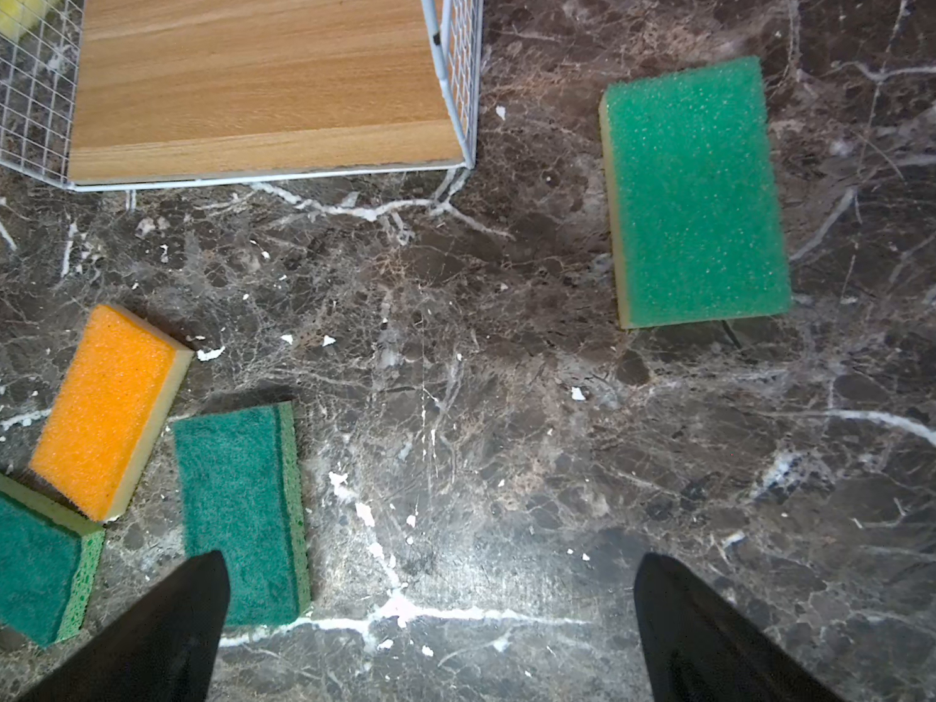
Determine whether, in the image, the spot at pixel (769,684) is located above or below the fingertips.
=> Below
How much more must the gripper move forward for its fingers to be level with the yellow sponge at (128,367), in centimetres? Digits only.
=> 17.4
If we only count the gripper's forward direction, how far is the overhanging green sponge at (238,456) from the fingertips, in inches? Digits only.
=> 5.2
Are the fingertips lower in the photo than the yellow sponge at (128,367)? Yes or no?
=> Yes
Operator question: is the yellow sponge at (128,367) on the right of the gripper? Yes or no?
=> No
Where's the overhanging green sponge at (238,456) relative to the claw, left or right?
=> left
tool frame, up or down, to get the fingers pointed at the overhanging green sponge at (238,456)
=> down
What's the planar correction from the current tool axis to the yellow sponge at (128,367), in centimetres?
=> left: 19.6, down: 5.3
